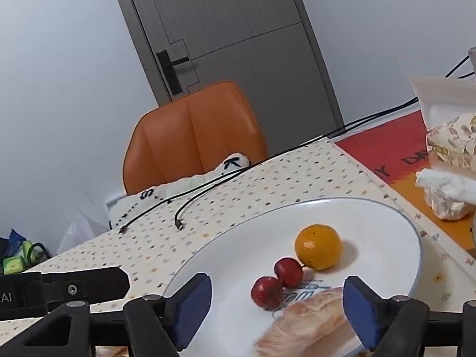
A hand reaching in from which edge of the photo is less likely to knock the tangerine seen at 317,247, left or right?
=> left
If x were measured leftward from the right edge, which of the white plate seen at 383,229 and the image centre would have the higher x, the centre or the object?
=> the centre
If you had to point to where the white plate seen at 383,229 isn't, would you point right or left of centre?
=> left
